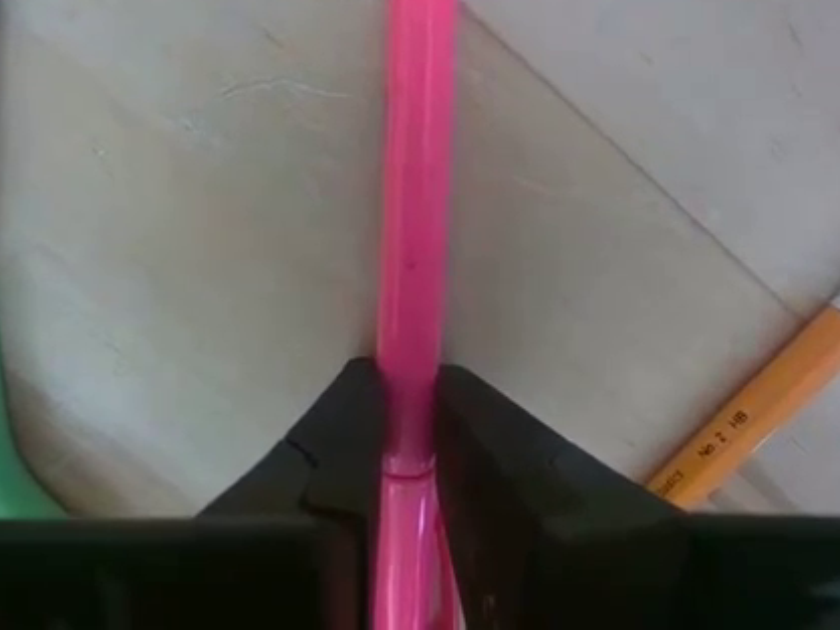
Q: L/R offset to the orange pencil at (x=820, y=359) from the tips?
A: right: 6.0 cm
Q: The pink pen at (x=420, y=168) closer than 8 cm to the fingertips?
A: yes
